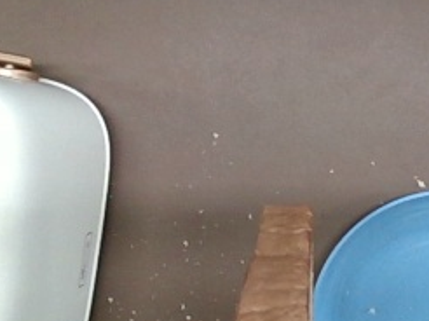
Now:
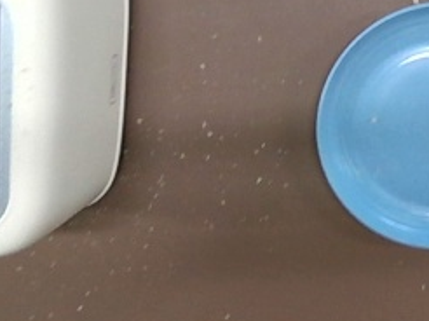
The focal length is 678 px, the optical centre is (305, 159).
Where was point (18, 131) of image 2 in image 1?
out of view
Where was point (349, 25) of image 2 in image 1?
[348, 206]
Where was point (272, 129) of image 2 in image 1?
hidden
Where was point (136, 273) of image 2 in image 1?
out of view
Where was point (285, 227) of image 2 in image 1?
out of view
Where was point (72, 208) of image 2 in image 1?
out of view
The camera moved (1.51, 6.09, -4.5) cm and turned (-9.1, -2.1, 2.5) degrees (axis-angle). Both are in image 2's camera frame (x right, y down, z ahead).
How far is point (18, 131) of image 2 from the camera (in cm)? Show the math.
Same point in image 1: out of view, so can't triangulate
Depth by eye ≈ 40.1 cm
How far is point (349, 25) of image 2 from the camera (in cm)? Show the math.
Same point in image 1: (348, 206)
Lens distortion: small
Without the rotation = (348, 206) rotated by (9.1, 2.1, -2.5) degrees = (373, 96)
Shift in y = 96 - 25 = 71 px
Pixels from centre = 96 - 159 = -63 px
Depth = (focal length * move down - pixels from centre * move ahead) / shift = (678 * 6.09 - (-63) * (-4.5)) / 71 = (4129.02 - 283.5) / 71 = 3845.52 / 71 = 54.2 cm
